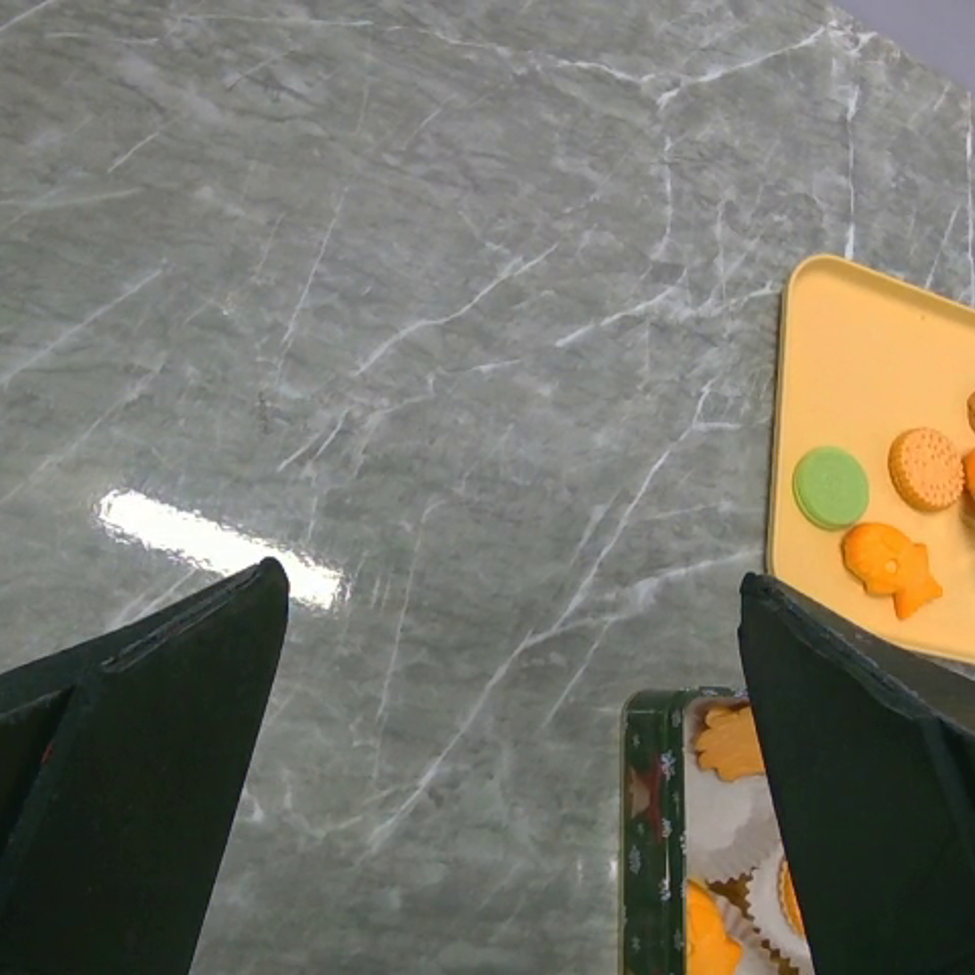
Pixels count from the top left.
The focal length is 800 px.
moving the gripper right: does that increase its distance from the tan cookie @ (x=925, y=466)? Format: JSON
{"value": false}
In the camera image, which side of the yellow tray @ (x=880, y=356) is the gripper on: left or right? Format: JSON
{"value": "left"}
